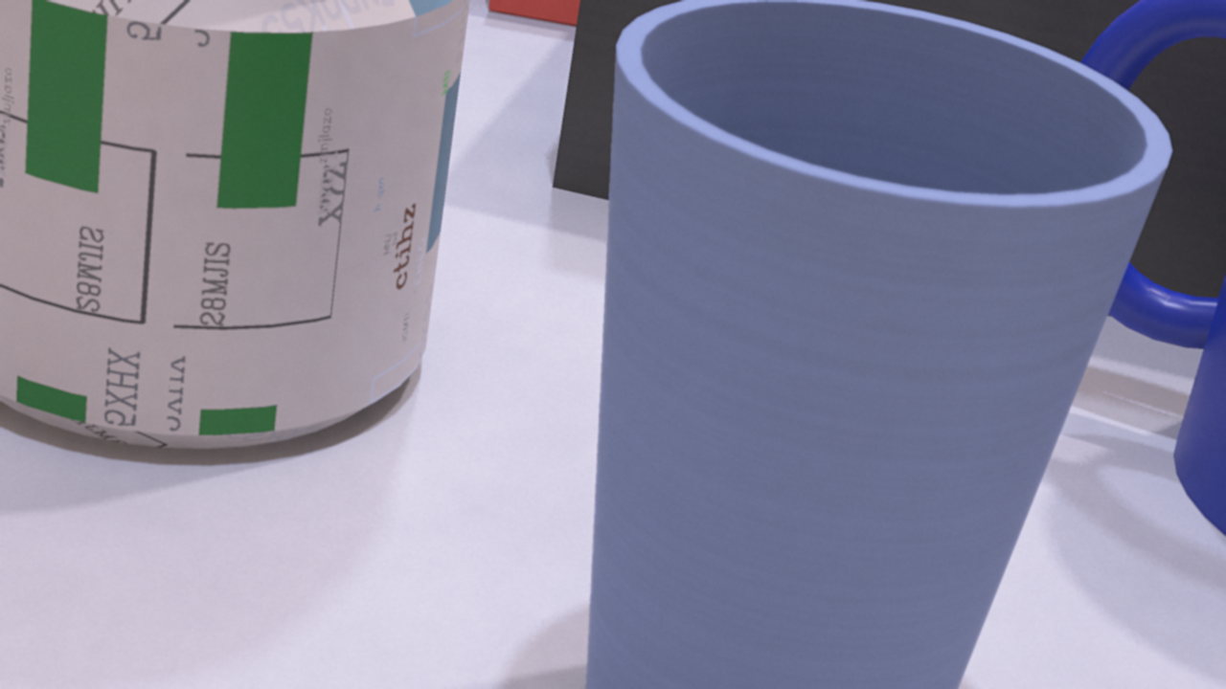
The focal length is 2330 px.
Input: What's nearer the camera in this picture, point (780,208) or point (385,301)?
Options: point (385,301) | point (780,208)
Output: point (780,208)
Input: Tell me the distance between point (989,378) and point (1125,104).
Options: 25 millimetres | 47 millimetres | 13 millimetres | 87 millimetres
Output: 47 millimetres
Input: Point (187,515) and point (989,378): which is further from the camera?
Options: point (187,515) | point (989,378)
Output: point (187,515)
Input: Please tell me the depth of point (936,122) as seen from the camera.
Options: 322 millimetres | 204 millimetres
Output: 322 millimetres
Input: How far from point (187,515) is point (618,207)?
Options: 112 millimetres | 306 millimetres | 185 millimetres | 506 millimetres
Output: 112 millimetres
